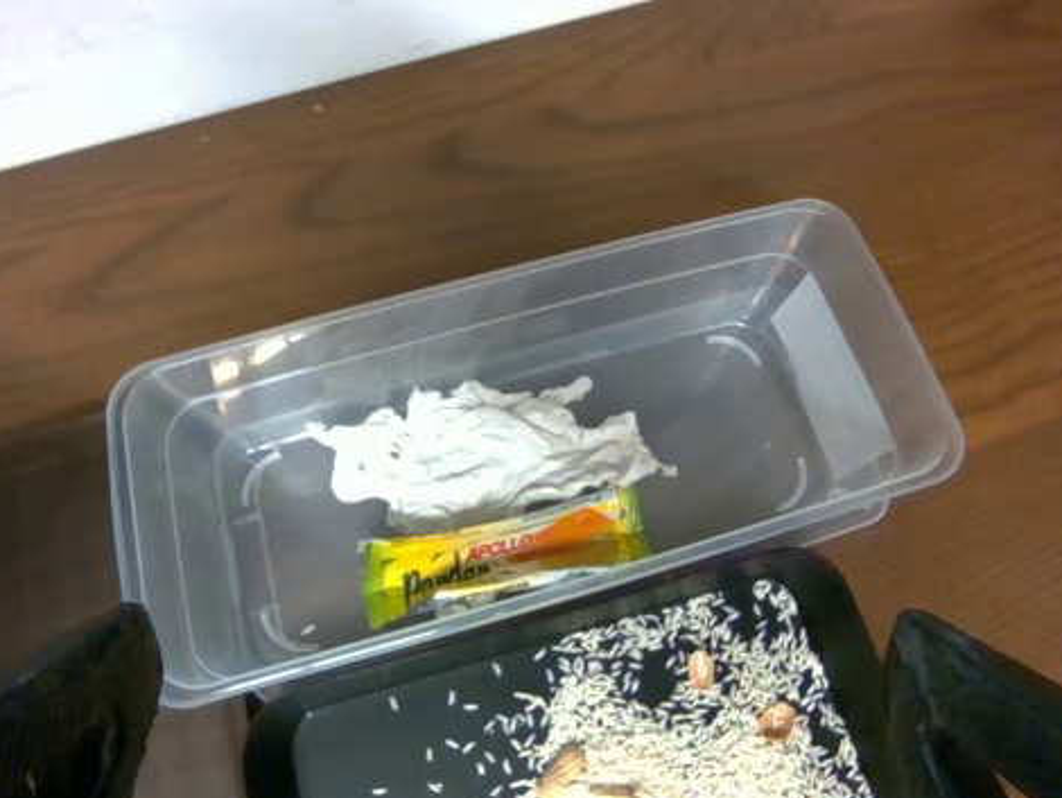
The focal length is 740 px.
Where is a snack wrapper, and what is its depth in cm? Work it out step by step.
Location: (586, 532)
Opposite edges: (365, 586), (639, 517)
Size in pixels = sqrt((639 - 365)^2 + (586 - 517)^2) = 283 px
True size: about 13.4 cm
Depth = focal length * true size / size in pixels = 740 * 13.4 / 283 = 35.0 cm
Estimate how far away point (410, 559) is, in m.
0.339
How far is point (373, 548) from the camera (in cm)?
34.1
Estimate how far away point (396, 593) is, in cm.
33.5
